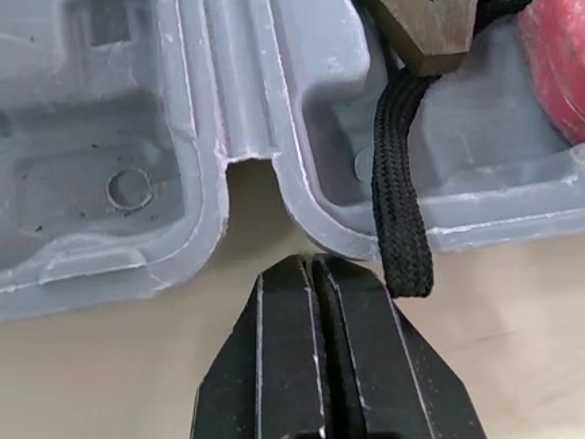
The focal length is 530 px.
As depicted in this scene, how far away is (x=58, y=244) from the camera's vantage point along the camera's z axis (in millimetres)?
84

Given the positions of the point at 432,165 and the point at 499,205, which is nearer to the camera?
the point at 499,205

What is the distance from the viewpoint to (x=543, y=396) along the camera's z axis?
10.8 cm

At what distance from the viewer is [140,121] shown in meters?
0.109

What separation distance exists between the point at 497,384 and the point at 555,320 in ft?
0.059

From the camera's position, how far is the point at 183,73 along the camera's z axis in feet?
0.304

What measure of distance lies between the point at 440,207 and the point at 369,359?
1.32 inches

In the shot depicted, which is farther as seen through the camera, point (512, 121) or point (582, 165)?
point (512, 121)

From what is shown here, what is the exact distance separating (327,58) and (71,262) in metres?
0.056

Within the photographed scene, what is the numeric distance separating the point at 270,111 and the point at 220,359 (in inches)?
1.74

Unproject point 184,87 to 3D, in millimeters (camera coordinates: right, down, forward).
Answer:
(-19, -23, 92)

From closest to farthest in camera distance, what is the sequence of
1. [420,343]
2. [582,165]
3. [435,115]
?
[420,343], [582,165], [435,115]

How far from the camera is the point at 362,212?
0.091m

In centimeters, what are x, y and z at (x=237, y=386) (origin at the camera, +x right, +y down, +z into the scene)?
(-0.7, 2.0, 6.4)

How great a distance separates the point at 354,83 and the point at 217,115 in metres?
0.026

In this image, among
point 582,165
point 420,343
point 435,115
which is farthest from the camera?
point 435,115

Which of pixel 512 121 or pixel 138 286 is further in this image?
pixel 512 121

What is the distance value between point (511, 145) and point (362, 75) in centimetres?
3.7

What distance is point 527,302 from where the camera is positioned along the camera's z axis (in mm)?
111

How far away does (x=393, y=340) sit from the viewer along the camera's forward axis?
0.231ft

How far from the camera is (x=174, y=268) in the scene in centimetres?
8.4

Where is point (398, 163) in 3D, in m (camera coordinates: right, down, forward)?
(0.018, -0.010, 0.093)

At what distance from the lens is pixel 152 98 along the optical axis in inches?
4.13
